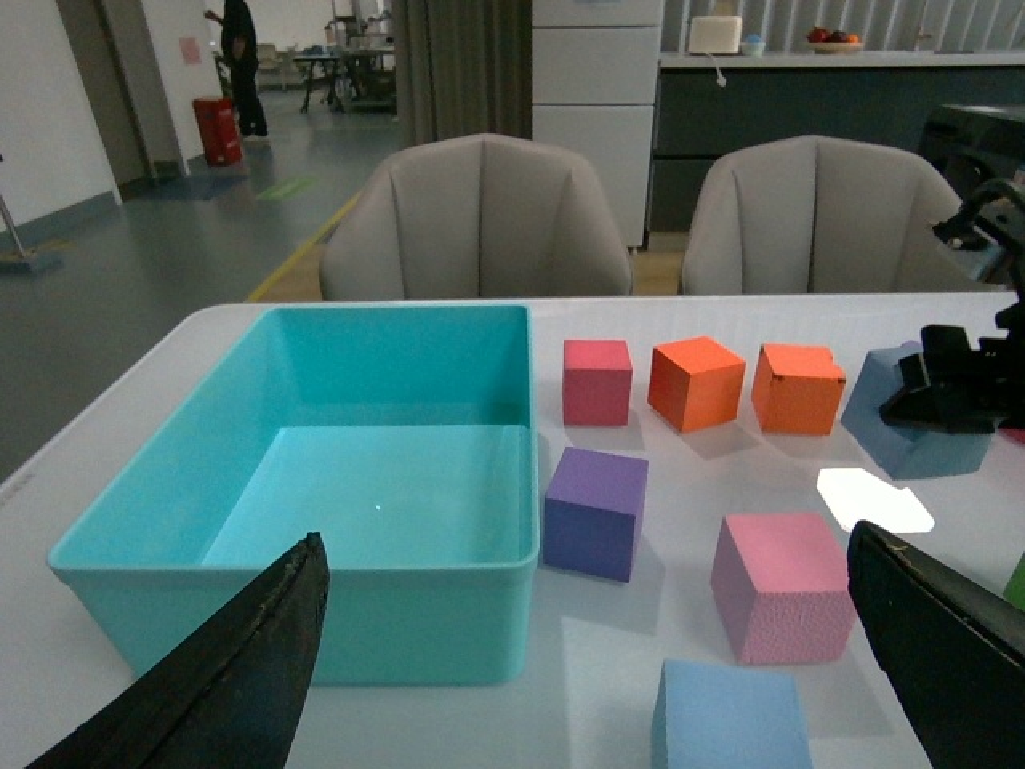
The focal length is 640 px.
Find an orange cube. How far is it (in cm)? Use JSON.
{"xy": [695, 383], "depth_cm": 54.3}
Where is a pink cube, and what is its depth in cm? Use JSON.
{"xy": [785, 604], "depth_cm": 33.5}
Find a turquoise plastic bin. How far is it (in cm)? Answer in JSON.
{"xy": [372, 428], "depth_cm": 57.8}
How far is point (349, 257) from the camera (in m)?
0.979
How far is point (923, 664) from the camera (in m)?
0.084
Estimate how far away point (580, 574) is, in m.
0.426
